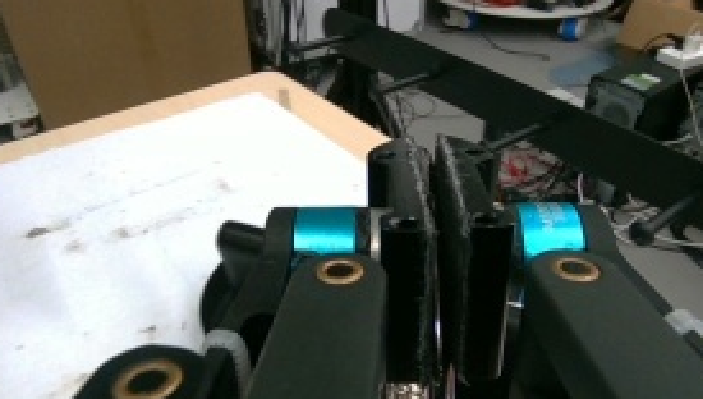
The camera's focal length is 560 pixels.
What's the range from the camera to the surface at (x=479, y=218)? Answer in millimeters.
Close to 85 millimeters.
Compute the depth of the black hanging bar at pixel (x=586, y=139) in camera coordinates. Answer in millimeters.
Maybe 219 millimeters.
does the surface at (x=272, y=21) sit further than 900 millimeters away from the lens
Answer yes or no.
Yes.
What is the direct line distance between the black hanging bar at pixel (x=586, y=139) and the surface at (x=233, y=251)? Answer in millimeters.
Roughly 198 millimeters in a straight line.
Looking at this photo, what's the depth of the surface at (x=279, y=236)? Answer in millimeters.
Its depth is about 92 millimeters.
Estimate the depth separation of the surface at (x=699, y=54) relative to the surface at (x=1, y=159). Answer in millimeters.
That's about 857 millimeters.
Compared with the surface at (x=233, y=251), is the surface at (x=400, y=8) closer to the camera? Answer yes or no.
No.
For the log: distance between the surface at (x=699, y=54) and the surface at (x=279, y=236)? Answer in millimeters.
I'd say 1729 millimeters.
